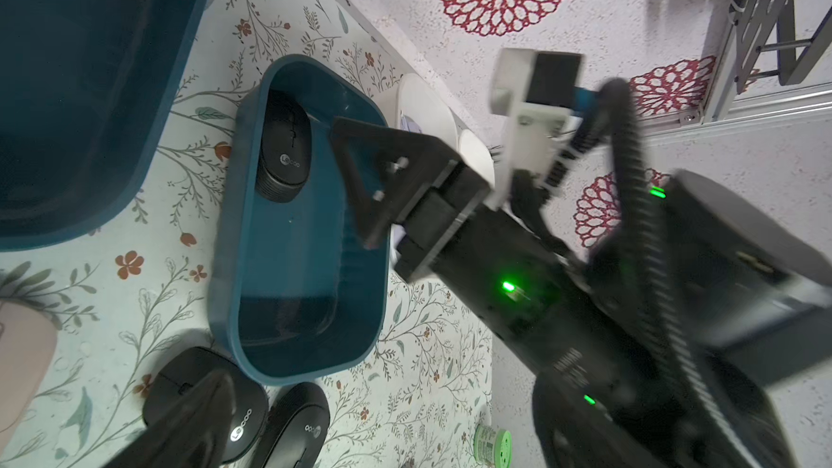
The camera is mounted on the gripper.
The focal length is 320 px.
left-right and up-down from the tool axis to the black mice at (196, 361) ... 138 mm to the left, 110 mm down
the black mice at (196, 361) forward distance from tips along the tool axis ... 96 mm
